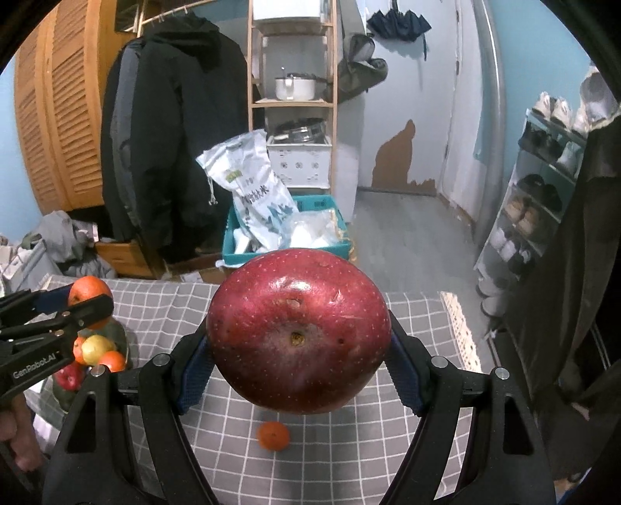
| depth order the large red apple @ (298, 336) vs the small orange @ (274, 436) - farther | the small orange |
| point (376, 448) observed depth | 9.9 inches |
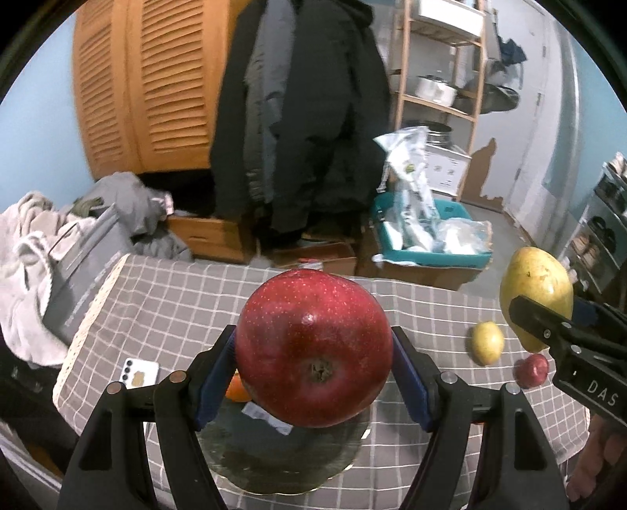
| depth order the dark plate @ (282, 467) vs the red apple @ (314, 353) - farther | the dark plate |
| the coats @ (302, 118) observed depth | 18.2 inches |
